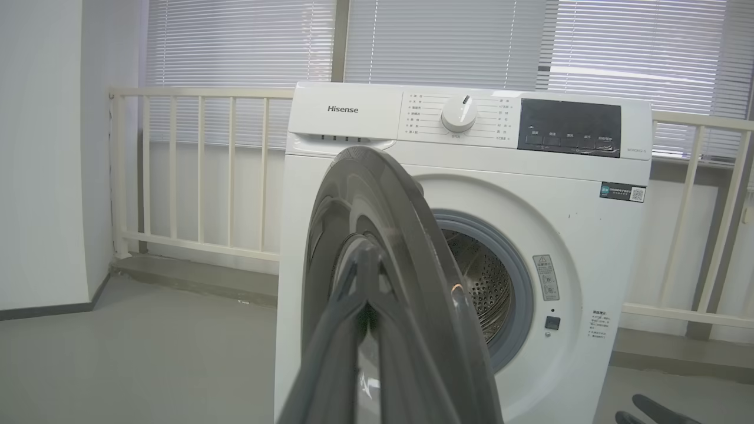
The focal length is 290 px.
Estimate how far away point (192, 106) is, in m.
1.18
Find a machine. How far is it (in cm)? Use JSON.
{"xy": [525, 162], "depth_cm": 43.7}
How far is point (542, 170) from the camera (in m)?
0.43
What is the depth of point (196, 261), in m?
1.41
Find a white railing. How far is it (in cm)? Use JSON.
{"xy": [257, 95], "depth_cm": 107.1}
